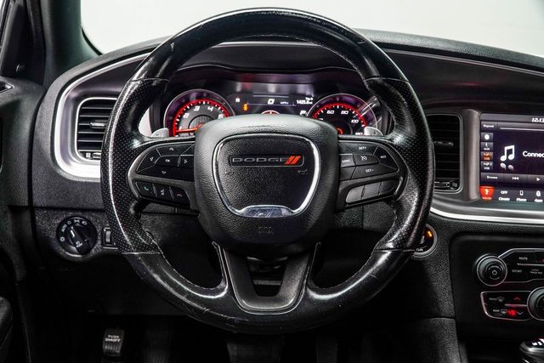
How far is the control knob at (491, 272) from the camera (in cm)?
83.8
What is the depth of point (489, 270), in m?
0.83
